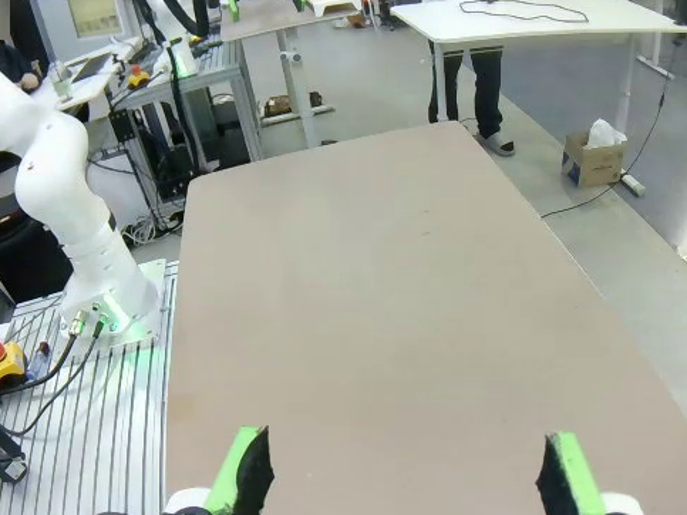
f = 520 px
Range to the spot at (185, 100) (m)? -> I'd say 2.36 m.
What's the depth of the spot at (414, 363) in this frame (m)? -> Depth: 0.61 m.
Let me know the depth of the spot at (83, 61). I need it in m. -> Roughly 2.79 m.
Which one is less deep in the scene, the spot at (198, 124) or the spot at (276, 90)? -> Closer: the spot at (198, 124)
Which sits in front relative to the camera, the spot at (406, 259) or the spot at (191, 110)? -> Pretty sure it's the spot at (406, 259).
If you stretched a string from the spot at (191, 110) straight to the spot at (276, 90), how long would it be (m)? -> Best guess: 1.27 m.
